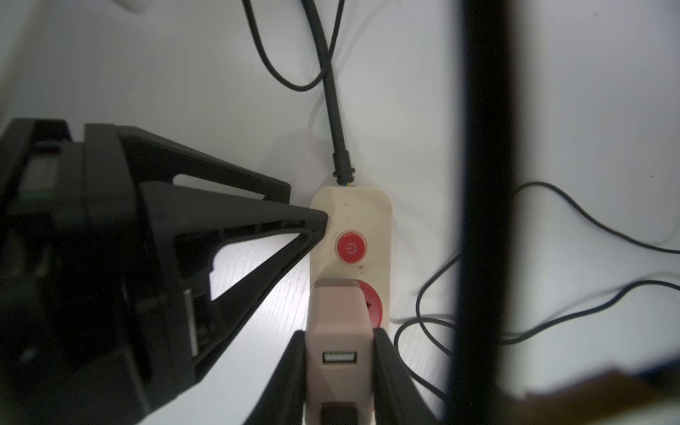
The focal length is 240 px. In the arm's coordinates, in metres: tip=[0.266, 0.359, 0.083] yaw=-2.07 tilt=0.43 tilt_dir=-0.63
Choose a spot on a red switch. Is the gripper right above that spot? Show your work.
Red switch: pixel (350, 247)
Where the gripper would land: (338, 344)
Offset right in the image ≈ 0.008 m
Offset up in the image ≈ 0.028 m
Image right, in the arm's axes = (cos(yaw), sin(yaw)) = (cos(-2.07), sin(-2.07)) = (-0.479, -0.878)
Image up, in the arm's axes = (-sin(yaw), cos(yaw)) = (0.878, -0.479)
Move = offset right × image right + offset up × image up = 0.008 × (-0.479, -0.878) + 0.028 × (0.878, -0.479) = (0.021, -0.020) m
Goal = tip + move = (0.266, 0.359) + (0.021, -0.020) = (0.287, 0.339) m
Distance to move = √(0.021² + (-0.020)²) = 0.029 m
Lined up (within 0.02 m)? 0.029 ≥ 0.02, so no
